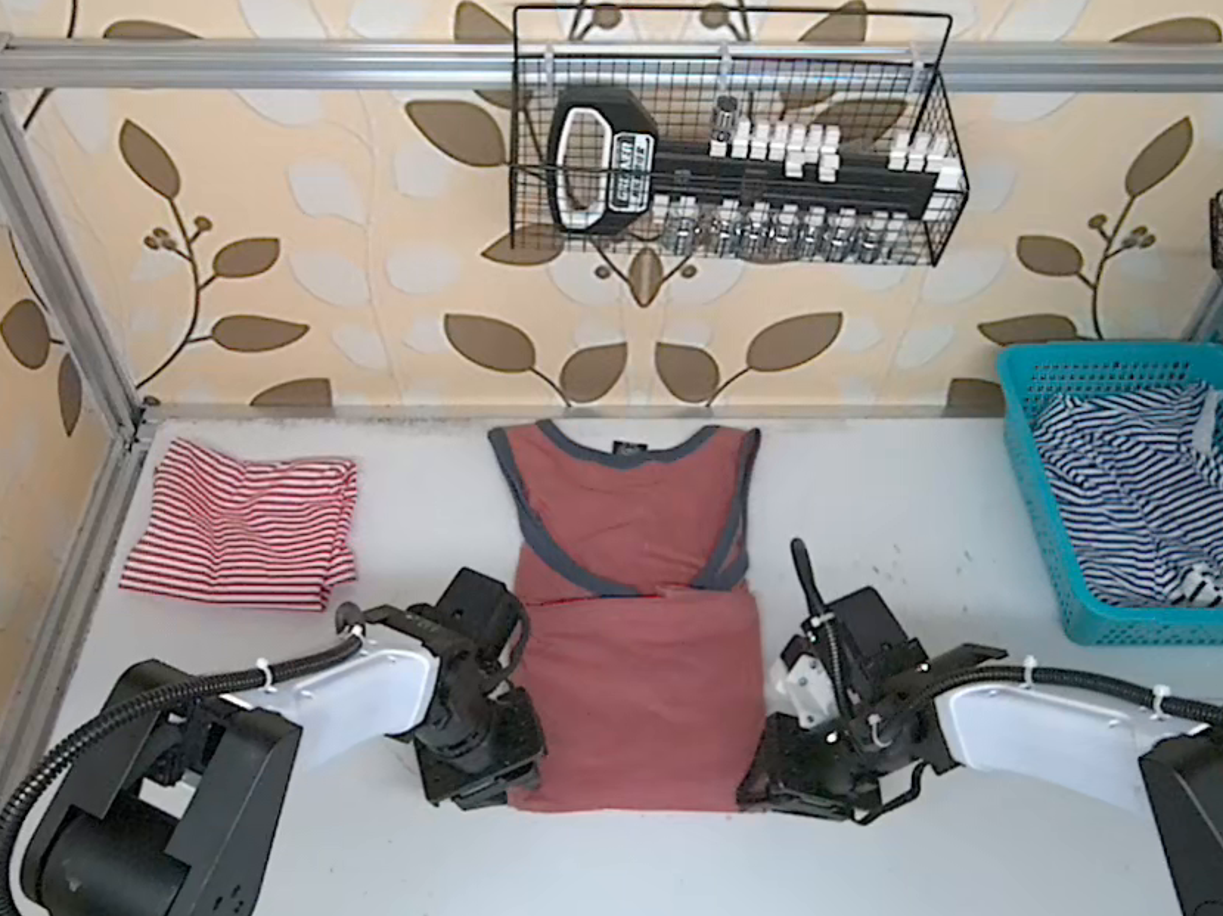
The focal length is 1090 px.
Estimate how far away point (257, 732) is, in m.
0.51
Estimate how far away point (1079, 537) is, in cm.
108.7
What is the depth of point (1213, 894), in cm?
49.8
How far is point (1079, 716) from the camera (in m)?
0.59
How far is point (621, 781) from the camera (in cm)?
92.7
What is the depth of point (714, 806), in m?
0.93
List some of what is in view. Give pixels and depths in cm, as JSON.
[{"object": "red white striped tank top", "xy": [219, 527], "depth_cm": 111.2}, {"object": "navy white striped tank top", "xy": [1155, 506], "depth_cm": 110.6}, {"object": "teal plastic basket", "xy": [1170, 505], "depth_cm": 110.3}]
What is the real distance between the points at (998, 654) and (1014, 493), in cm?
51.9
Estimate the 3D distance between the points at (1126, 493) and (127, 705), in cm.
98.5
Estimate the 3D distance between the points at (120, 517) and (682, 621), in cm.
60.6
